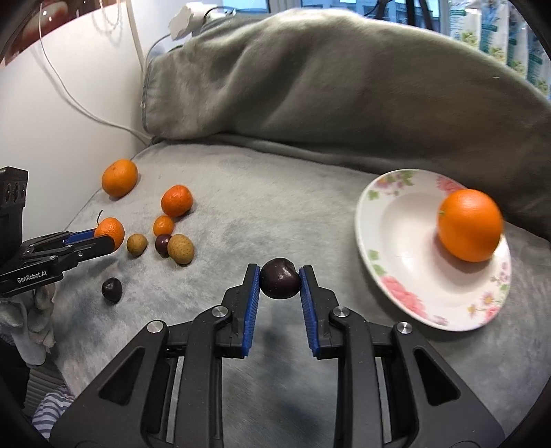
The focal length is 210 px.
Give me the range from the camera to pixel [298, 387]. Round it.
4 inches
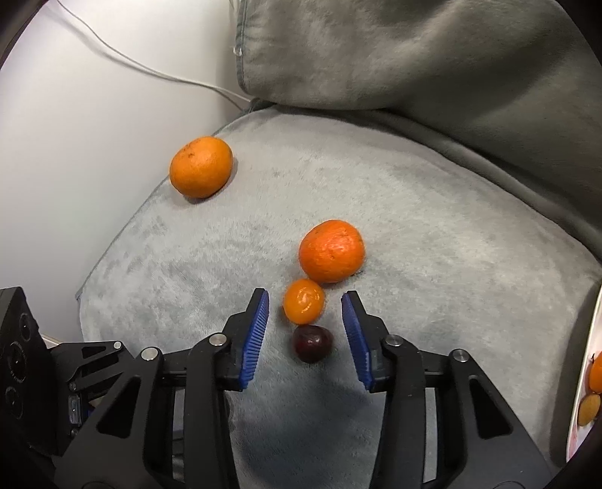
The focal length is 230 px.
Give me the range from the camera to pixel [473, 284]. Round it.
5 inches
